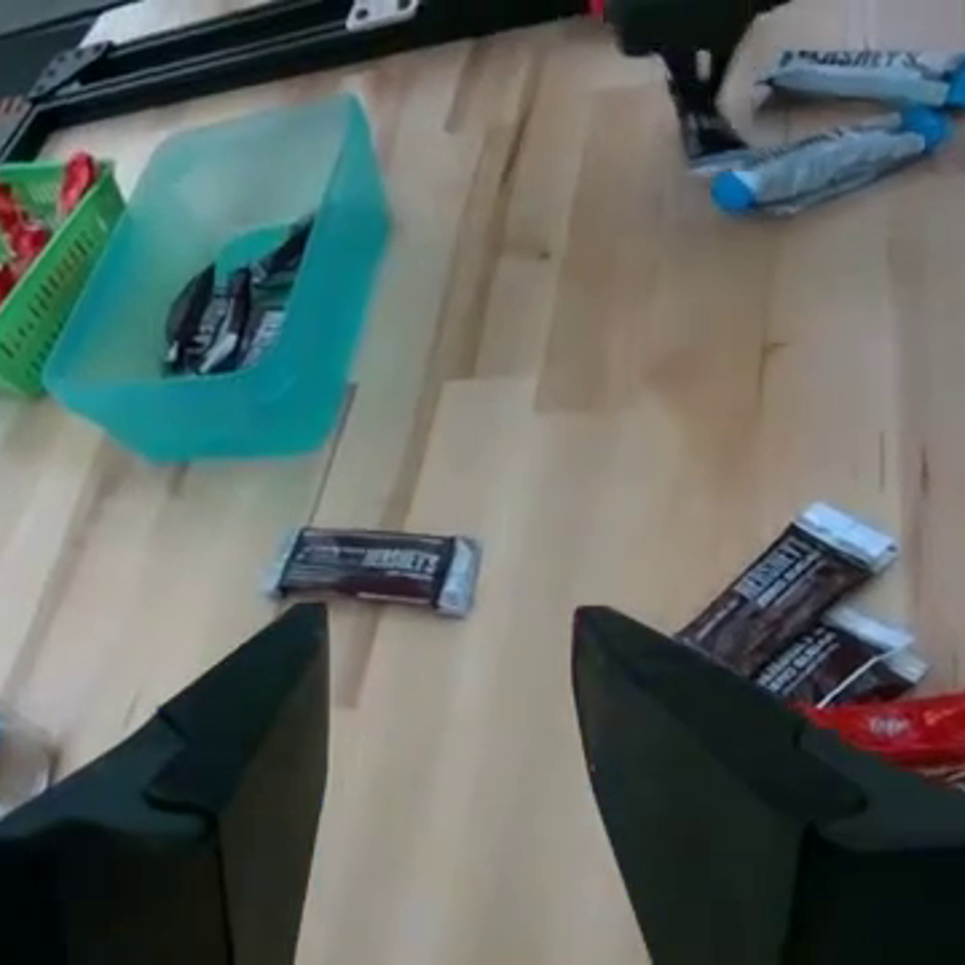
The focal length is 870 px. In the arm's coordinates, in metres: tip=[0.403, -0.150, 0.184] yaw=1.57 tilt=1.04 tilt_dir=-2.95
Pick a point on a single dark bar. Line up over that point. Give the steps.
Single dark bar: pixel (373, 569)
Going straight down, the gripper lands at: (612, 932)
Offset right in the picture ~ -0.070 m
Offset up in the picture ~ 0.131 m
Picture right, in the arm's axes = (cos(yaw), sin(yaw)) = (cos(1.57), sin(1.57)) = (0.001, 1.000)
Picture up, in the arm's axes = (-sin(yaw), cos(yaw)) = (-1.000, 0.001)
Move = offset right * picture right + offset up * picture up = -0.070 * (0.001, 1.000) + 0.131 * (-1.000, 0.001) = (-0.131, -0.070) m
Goal = tip + move = (0.403, -0.150) + (-0.131, -0.070) = (0.272, -0.220) m
Length of the move = sqrt((-0.131)**2 + (-0.070)**2) = 0.149 m
Lined up before moving (within 0.02 m)? 0.149 >= 0.02, so no
